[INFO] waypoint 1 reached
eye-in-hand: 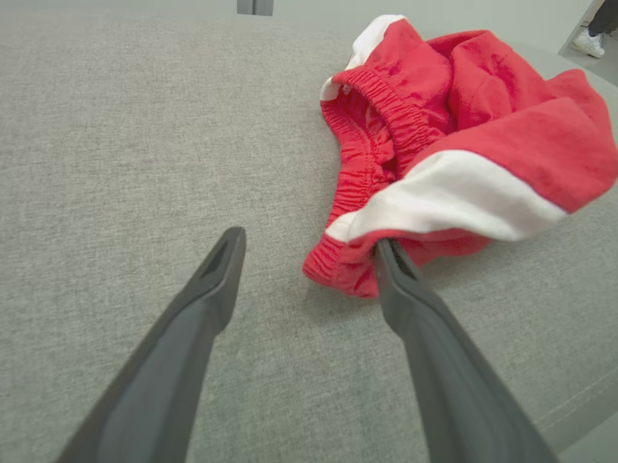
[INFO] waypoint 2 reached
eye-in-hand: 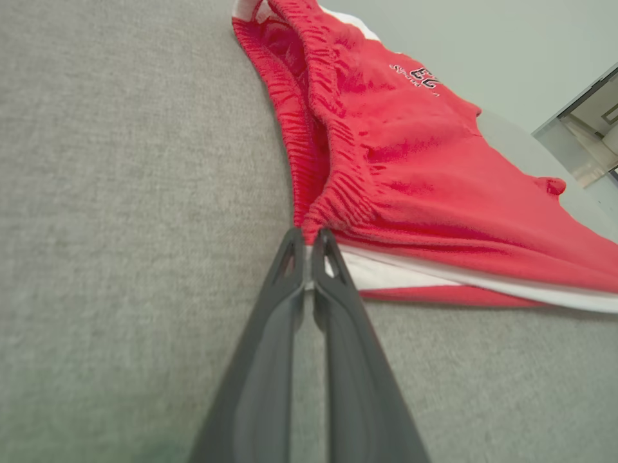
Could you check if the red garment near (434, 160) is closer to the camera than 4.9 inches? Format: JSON {"estimate": false}
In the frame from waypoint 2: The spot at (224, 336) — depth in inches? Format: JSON {"estimate_in": 3.6}
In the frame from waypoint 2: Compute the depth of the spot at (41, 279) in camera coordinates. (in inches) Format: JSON {"estimate_in": 3.0}
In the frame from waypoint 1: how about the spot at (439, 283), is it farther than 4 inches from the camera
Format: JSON {"estimate": true}
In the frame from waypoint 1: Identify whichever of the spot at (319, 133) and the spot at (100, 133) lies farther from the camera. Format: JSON {"estimate": "spot at (319, 133)"}
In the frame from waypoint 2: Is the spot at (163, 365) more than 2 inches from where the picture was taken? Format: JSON {"estimate": true}
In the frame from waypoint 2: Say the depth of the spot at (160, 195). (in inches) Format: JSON {"estimate_in": 4.2}
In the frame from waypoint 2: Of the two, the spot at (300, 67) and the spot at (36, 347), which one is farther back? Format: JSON {"estimate": "spot at (300, 67)"}
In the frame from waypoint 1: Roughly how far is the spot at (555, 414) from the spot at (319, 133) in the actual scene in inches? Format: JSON {"estimate_in": 7.9}
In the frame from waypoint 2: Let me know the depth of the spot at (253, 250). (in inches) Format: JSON {"estimate_in": 4.4}
